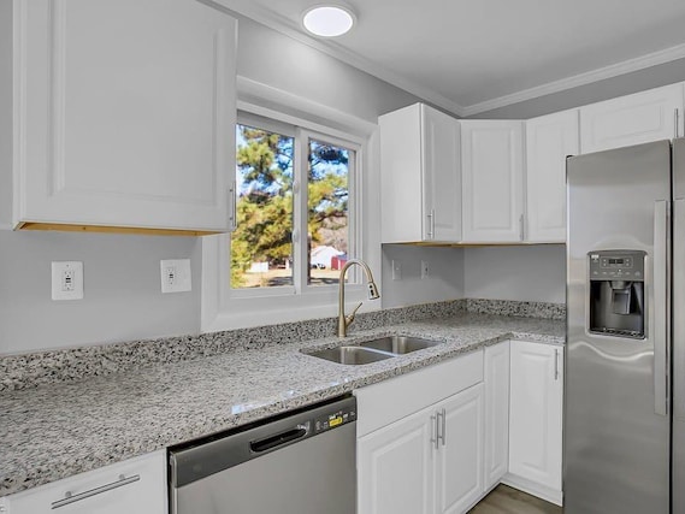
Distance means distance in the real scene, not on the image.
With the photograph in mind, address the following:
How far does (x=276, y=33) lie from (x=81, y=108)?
1.18 m

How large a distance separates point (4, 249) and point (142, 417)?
0.70 meters

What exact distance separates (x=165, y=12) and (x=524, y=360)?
7.16 feet

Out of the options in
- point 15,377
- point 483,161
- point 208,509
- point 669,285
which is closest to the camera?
point 208,509

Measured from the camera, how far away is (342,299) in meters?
2.16

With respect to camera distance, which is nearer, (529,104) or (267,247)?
(267,247)

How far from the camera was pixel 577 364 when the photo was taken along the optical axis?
74.1 inches

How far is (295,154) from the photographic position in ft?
7.23

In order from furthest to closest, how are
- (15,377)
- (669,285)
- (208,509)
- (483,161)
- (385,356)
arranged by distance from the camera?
(483,161) > (385,356) > (669,285) > (15,377) > (208,509)

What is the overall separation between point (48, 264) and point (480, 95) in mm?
2786

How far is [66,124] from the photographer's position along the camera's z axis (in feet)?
3.61

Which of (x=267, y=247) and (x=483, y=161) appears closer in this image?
(x=267, y=247)

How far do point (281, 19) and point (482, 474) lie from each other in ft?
7.86

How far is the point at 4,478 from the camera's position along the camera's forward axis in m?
0.78

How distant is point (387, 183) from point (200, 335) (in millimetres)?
1383

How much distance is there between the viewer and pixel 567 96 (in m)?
2.75

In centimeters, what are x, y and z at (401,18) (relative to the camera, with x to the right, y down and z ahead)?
(28, -113, 201)

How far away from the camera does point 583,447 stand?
6.14ft

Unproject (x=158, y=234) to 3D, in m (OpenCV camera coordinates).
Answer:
(-0.67, -0.08, 1.55)

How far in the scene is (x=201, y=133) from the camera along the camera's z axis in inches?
53.4

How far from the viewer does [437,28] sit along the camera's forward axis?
2100mm

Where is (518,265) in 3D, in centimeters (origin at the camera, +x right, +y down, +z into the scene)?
(124, 6, 298)

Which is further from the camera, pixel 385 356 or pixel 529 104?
pixel 529 104
